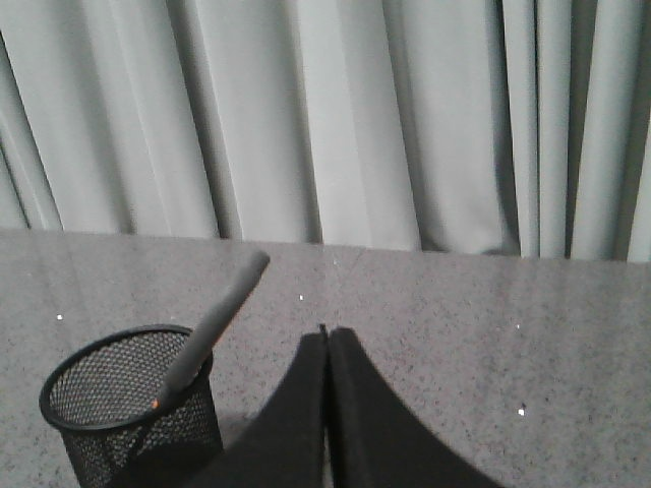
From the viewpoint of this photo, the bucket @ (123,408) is 31.9 centimeters away.
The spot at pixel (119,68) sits 68.0 centimeters from the camera.
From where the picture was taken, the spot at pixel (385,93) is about 57.3 centimeters away.
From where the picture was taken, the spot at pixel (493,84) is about 54.8 centimeters away.
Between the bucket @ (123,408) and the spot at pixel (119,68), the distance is 51.5 centimeters.
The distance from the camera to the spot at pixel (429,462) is 6.5 centimeters.
